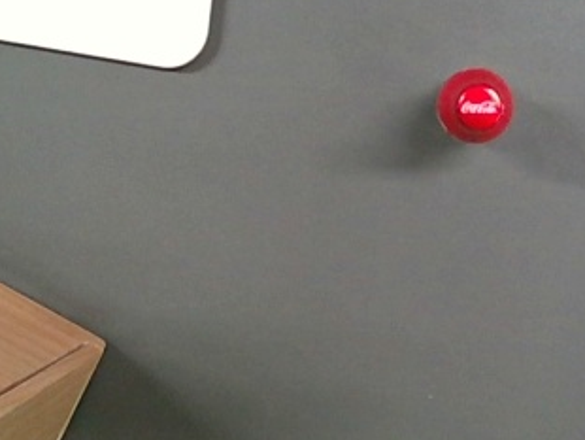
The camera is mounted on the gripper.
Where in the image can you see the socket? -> Socket not visible.
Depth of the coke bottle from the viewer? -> Around 427 mm.
